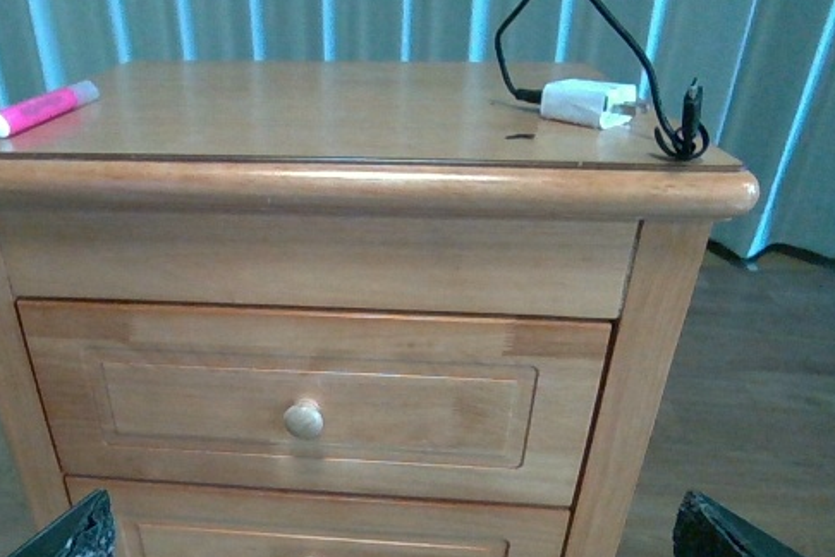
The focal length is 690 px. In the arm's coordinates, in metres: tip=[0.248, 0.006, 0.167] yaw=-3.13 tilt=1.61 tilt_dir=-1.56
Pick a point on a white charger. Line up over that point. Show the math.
White charger: pixel (588, 102)
Spot straight below the gripper: below the picture
Error right in the picture ≈ 0.150 m
Error up in the picture ≈ 0.362 m
Picture right, in the arm's axes = (cos(yaw), sin(yaw)) = (cos(-3.13), sin(-3.13)) = (-1.000, -0.012)
Picture up, in the arm's axes = (-sin(yaw), cos(yaw)) = (0.012, -1.000)
Move = error right * picture right + error up * picture up = 0.150 * (-1.000, -0.012) + 0.362 * (0.012, -1.000) = (-0.146, -0.364) m
Goal = tip + move = (0.248, 0.006) + (-0.146, -0.364) = (0.102, -0.358) m
Distance to move = sqrt((-0.146)^2 + (-0.364)^2) = 0.392 m
Already lined up (within 0.02 m)? 0.392 >= 0.02, so no
